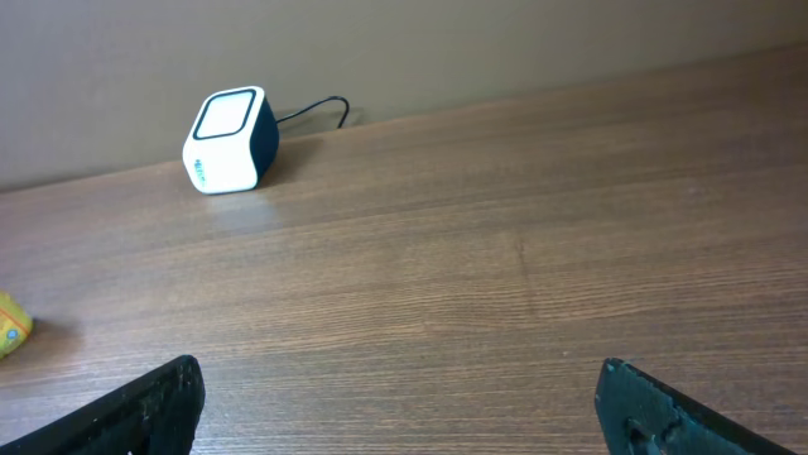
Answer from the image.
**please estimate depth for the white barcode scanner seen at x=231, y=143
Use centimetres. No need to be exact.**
47

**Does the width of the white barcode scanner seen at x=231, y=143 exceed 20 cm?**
no

